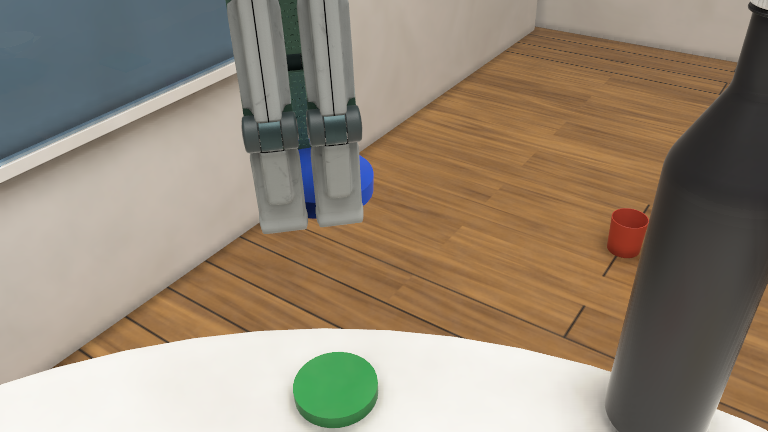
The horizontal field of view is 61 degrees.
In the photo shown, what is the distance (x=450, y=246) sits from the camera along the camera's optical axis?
1926mm

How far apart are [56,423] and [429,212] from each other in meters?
1.614

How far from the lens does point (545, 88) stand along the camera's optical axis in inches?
111.11

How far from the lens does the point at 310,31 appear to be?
32.4 centimetres

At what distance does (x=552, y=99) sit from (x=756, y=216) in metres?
2.478

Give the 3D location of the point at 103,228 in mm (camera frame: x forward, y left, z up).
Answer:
(1577, 684, -30)

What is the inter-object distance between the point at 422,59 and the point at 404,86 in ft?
0.481

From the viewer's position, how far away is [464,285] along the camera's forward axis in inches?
70.11

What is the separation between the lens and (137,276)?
1712mm

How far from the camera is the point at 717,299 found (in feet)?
1.281

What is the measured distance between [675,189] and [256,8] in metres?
0.255

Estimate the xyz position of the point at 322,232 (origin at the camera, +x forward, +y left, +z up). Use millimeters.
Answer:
(2004, 191, -51)

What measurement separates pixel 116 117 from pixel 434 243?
94.5cm

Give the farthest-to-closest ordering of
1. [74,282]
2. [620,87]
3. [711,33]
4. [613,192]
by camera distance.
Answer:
[711,33] > [620,87] > [613,192] > [74,282]

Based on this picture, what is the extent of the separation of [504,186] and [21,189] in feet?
4.695

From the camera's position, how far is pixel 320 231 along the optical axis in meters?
2.008

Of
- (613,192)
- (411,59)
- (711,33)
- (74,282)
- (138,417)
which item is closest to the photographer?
(138,417)

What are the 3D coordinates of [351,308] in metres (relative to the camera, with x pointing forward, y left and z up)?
(1.720, 0.086, -0.246)

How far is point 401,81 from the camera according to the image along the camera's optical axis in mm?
2496

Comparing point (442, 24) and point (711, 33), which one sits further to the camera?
point (711, 33)

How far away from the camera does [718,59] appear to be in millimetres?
3026

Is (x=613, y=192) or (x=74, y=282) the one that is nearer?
(x=74, y=282)

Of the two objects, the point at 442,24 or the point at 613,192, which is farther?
the point at 442,24
